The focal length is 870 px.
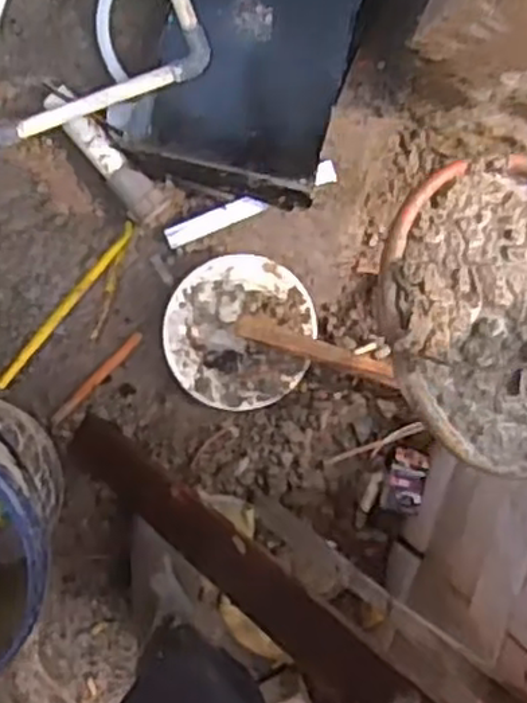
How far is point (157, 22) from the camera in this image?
49.62 inches

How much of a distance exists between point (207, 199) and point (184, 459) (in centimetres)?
39.5

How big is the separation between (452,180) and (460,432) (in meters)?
0.209

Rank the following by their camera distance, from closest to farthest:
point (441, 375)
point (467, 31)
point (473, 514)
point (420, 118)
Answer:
point (441, 375)
point (467, 31)
point (473, 514)
point (420, 118)

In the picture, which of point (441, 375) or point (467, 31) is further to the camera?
point (467, 31)

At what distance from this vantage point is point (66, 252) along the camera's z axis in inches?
51.56

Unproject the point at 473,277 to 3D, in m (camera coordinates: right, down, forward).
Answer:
(0.175, -0.061, 0.737)

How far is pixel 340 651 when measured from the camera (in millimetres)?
830

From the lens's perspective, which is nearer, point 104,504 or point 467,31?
point 467,31

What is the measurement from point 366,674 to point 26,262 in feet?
2.628

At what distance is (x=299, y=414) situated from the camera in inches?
54.08

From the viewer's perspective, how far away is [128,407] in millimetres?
1333

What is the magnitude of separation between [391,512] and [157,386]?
428 millimetres

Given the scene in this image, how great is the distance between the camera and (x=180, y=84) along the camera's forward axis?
122.9 cm

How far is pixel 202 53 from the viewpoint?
1.208 metres

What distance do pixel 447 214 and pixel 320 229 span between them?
634 mm

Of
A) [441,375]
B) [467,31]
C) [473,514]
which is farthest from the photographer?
[473,514]

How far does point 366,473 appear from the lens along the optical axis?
1406 mm

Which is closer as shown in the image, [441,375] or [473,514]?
[441,375]

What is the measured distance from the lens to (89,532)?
131.7 cm

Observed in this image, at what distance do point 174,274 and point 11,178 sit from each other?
0.280 metres

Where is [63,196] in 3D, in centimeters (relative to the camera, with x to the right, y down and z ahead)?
(-30.0, -23.2, 130.9)

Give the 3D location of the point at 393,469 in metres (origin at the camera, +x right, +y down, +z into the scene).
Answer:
(0.206, 0.189, 1.395)
